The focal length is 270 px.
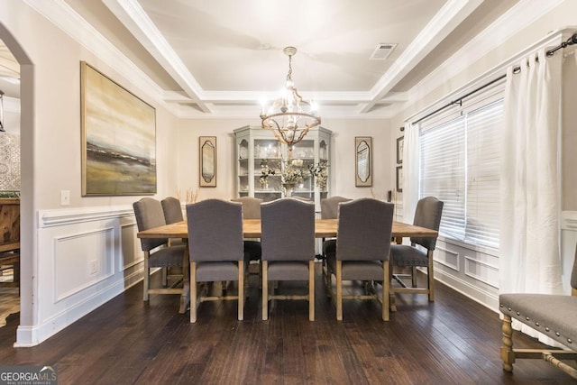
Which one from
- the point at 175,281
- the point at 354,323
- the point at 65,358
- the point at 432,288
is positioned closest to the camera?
the point at 65,358

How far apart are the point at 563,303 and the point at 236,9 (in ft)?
9.61

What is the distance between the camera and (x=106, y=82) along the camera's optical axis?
268cm

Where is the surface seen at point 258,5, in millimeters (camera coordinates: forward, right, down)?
(2150, -242, -1497)

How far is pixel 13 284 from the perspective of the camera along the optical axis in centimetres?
288

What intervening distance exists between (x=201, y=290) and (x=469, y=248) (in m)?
2.77

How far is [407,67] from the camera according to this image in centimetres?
296

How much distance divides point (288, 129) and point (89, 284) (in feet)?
7.74

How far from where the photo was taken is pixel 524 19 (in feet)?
6.94

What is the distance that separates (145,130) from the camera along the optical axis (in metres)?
3.42

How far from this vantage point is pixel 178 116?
4.57 meters

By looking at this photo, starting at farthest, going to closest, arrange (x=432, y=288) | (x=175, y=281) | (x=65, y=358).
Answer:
(x=175, y=281)
(x=432, y=288)
(x=65, y=358)

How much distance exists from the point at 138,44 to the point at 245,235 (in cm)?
222

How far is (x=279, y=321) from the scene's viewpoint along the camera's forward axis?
2.23 meters

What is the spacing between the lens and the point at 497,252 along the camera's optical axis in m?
2.43

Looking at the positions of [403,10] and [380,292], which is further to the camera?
[380,292]

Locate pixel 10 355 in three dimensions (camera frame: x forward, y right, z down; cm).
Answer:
(175, -182, 107)

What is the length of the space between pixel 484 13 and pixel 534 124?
3.36 feet

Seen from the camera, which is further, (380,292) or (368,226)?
(380,292)

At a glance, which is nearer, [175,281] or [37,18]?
[37,18]

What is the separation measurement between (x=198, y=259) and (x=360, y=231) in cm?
135

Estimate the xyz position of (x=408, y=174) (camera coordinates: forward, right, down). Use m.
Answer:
(3.79, 1.70, -0.25)

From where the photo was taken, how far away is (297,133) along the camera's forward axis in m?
4.52
